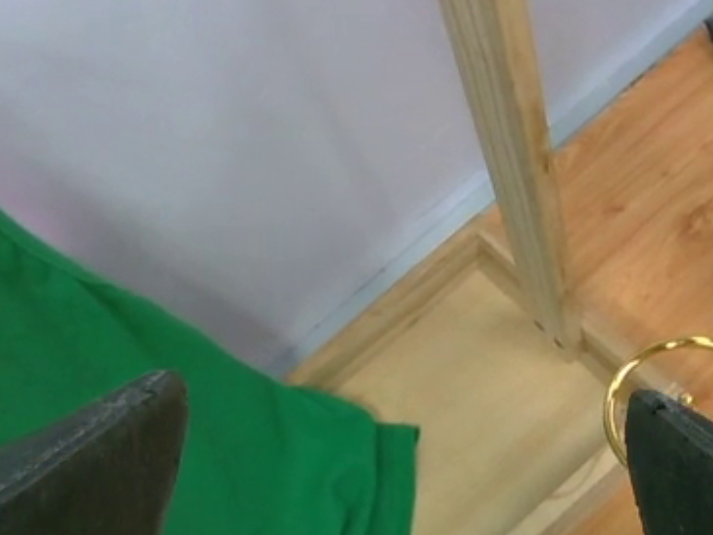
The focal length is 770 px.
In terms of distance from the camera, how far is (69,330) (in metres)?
0.415

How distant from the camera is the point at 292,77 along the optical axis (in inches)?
21.82

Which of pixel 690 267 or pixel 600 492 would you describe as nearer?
pixel 600 492

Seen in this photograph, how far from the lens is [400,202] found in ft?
2.315

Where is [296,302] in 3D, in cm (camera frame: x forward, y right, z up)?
(70.4, -5.4, -3.3)

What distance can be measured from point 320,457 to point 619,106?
0.440m

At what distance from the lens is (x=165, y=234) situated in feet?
1.879

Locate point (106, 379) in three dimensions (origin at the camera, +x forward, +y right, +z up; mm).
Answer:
(434, -139, -63)

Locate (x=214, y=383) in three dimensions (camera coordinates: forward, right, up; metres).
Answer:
(0.528, -0.097, -0.080)

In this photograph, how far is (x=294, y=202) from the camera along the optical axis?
2.061ft

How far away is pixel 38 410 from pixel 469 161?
0.470m

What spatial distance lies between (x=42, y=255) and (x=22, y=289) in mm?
22

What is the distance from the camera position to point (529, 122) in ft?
1.248

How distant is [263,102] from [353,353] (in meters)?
0.226

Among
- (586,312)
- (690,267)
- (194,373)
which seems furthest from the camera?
(690,267)

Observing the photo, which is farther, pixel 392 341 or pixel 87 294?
pixel 392 341

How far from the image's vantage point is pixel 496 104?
0.385 metres

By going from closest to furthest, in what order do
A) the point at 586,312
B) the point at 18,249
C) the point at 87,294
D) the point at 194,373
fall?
the point at 18,249, the point at 87,294, the point at 194,373, the point at 586,312

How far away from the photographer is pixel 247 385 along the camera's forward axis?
22.17 inches

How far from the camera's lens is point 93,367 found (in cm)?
42.5

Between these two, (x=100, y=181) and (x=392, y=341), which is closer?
(x=100, y=181)

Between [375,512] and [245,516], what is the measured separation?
0.103 m
